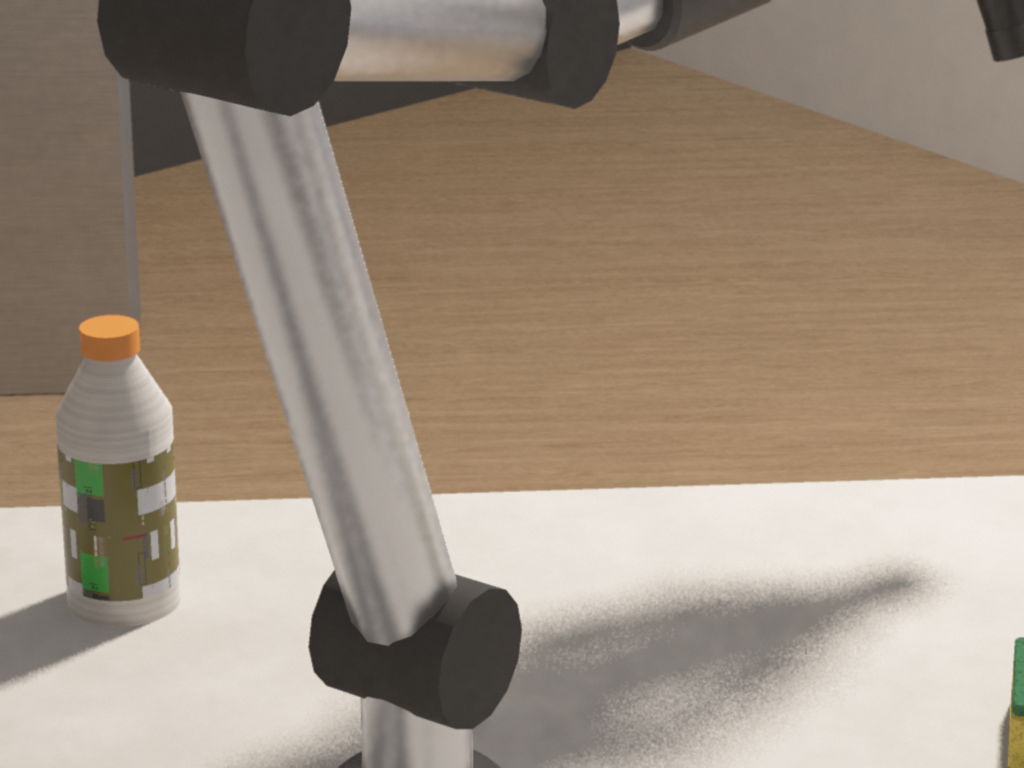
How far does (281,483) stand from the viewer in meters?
3.697

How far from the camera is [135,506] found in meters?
1.636

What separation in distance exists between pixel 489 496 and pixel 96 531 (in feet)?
0.854

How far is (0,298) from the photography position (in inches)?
152.54

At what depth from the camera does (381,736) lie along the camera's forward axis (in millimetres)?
1416

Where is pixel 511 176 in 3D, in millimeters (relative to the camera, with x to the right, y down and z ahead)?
(-1, -303, 4661)

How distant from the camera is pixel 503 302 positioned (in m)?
4.210

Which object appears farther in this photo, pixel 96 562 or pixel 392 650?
pixel 96 562

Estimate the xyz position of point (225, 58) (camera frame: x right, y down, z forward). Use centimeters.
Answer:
(-10.5, -11.9, 116.8)

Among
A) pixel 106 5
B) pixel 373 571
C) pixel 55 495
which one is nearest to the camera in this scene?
pixel 106 5

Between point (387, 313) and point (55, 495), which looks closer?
point (55, 495)

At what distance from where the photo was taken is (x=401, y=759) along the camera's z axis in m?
1.415

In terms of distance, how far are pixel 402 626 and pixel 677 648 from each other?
0.293 m

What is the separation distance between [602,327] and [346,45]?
9.593 feet

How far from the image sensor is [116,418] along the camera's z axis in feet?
5.309

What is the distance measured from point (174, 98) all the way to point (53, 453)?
1.021 metres

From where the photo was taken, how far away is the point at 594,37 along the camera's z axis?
5.014 ft
